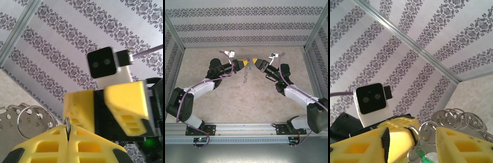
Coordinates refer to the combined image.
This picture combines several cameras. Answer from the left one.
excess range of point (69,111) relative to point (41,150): 6.8 cm
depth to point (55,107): 75.0 cm
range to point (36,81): 74.1 cm
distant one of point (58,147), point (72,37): point (72,37)
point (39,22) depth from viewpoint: 68.4 cm
